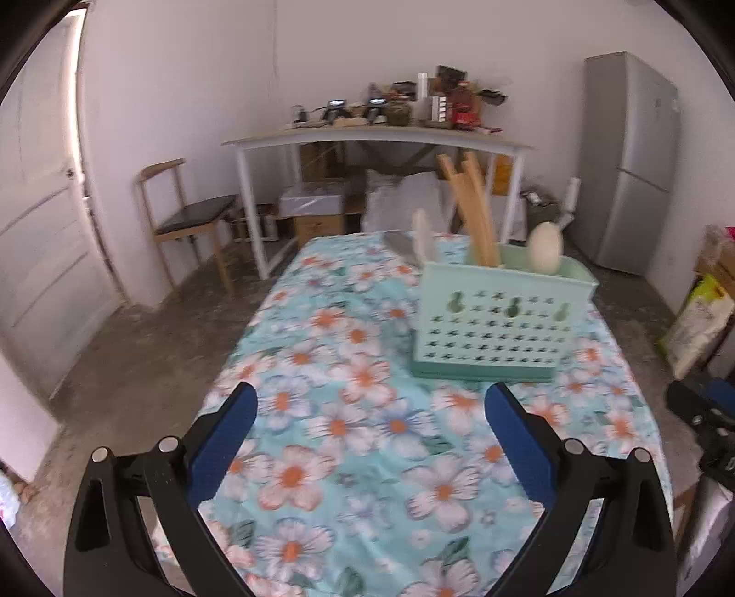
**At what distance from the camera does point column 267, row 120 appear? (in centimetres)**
Its depth is about 178.5 cm.

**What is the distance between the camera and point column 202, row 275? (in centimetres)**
That's 142.7 cm.

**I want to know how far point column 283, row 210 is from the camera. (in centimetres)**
Estimated at 122.1 cm.

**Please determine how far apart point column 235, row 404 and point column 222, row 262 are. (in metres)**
It comes to 1.260 m.

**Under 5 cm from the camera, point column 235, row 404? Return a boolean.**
False

